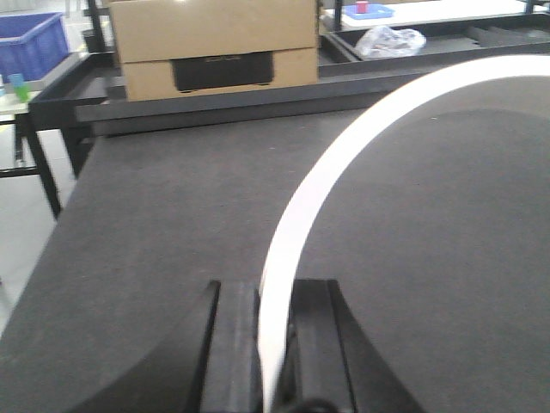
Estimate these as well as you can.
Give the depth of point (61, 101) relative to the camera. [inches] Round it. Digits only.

44

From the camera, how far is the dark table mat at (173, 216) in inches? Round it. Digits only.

28

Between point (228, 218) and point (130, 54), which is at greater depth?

point (130, 54)

